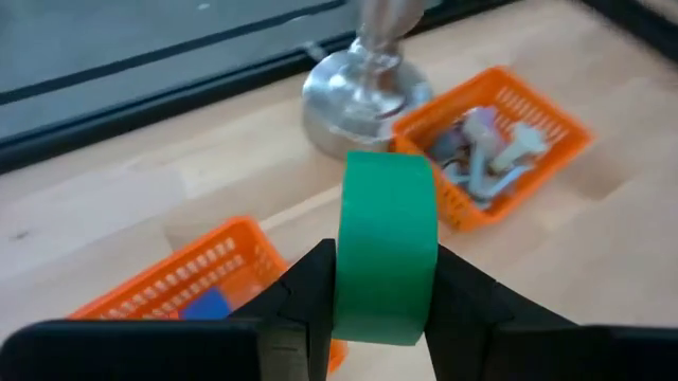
I'm trying to tell which is farther from the camera, point x=400, y=289 or point x=499, y=83. -> point x=499, y=83
Of point x=599, y=18 and point x=456, y=103, which is a longer way from the camera? -> point x=599, y=18
Range to point x=529, y=278? -> about 29.2 centimeters
Would you say point x=222, y=138 sits under 80 centimeters away from the camera? Write 1 for yes and 0 for no. -> 1
Judging from the image, how far is point x=456, y=103 from point x=400, y=289? -> about 28.7 centimeters
Along the viewing direction, how far away is point x=501, y=175? -> about 31.6 centimeters
Roughly how far is point x=529, y=278 from point x=501, y=175 in the actual scene? -> about 9.4 centimeters
